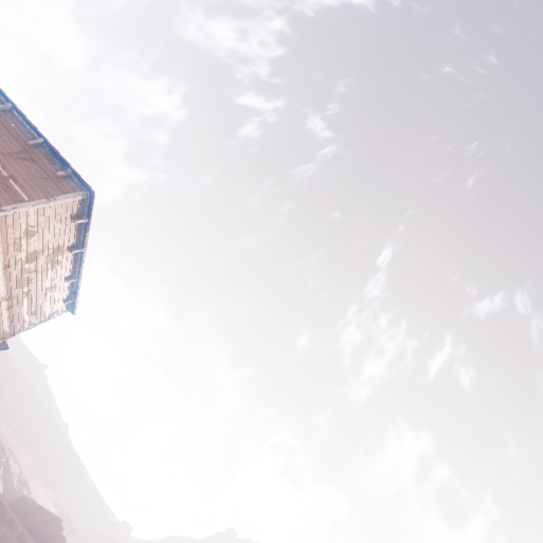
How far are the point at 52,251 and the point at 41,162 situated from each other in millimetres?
3350

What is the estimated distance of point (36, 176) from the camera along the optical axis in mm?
11771

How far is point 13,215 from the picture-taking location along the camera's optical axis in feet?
34.8

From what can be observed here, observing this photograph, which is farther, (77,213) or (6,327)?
(6,327)

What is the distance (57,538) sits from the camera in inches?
2171

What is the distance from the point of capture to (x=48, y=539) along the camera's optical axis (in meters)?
54.0

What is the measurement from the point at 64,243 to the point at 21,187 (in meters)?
2.81

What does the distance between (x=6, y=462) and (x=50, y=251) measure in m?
78.6

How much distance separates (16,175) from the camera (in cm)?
1137

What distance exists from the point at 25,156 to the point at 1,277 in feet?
15.0

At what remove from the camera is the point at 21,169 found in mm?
11645

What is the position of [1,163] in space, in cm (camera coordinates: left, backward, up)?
(941, -1139, 367)

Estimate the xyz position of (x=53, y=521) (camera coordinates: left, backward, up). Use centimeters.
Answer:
(4115, -5711, -4687)

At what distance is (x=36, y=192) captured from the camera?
37.2 ft

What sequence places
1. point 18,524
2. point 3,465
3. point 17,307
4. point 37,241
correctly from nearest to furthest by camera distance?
1. point 37,241
2. point 17,307
3. point 18,524
4. point 3,465

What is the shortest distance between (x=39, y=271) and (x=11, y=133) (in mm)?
5234

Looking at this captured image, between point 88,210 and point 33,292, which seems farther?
point 33,292

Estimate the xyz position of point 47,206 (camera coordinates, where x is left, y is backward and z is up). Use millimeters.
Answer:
(7885, -11445, 2183)

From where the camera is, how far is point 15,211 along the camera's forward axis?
1055 cm

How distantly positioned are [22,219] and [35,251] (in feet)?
6.14

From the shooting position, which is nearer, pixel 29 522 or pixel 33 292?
pixel 33 292

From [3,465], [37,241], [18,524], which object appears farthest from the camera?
[3,465]

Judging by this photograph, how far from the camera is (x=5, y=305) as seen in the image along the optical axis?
43.5 ft
